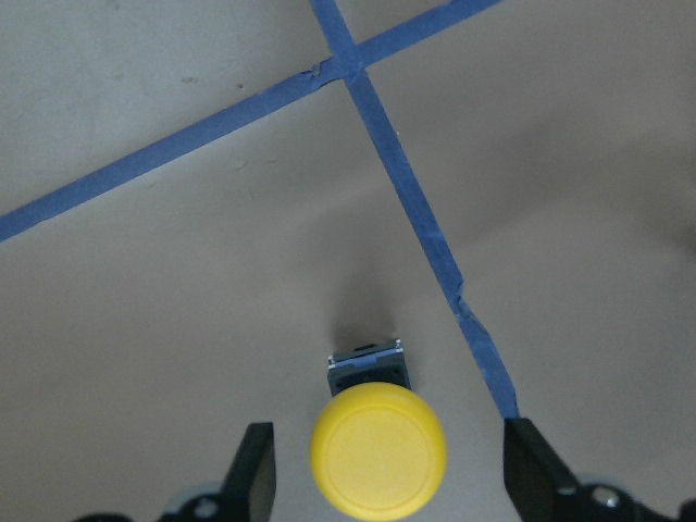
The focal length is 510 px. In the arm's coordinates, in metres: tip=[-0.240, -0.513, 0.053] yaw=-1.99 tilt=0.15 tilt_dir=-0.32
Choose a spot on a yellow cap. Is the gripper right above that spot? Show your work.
Yellow cap: pixel (377, 450)
Spot straight below the gripper: (387, 443)
Gap right in the picture ~ -0.002 m
Gap up in the picture ~ -0.002 m
Picture right, in the arm's axes = (cos(yaw), sin(yaw)) = (cos(-1.99), sin(-1.99)) = (-0.407, -0.913)
Picture up, in the arm's axes = (-sin(yaw), cos(yaw)) = (0.913, -0.407)
Move = gap right * picture right + gap up * picture up = -0.002 * (-0.407, -0.913) + (-0.002) * (0.913, -0.407) = (-0.001, 0.003) m
Goal = tip + move = (-0.240, -0.513) + (-0.001, 0.003) = (-0.241, -0.510) m
Distance to move = sqrt((-0.001)**2 + 0.003**2) = 0.003 m
Lined up (within 0.02 m)? 0.003 < 0.02, so yes
